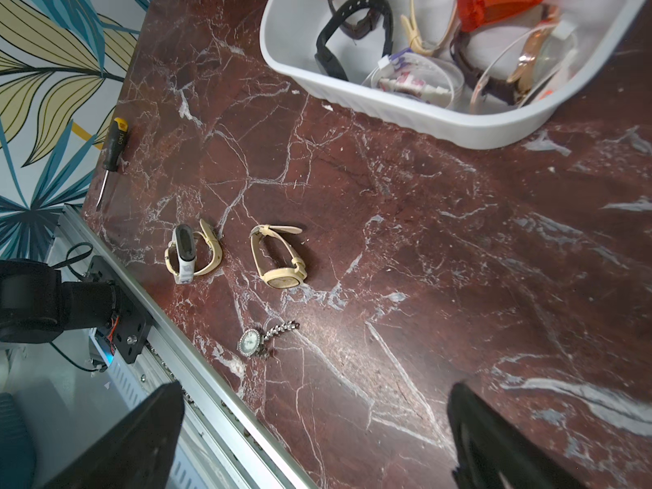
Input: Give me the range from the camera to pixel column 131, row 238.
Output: Approx. 42.2 centimeters
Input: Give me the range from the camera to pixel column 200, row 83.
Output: Approx. 38.4 centimeters
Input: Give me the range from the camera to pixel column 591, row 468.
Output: Approx. 17.0 centimeters
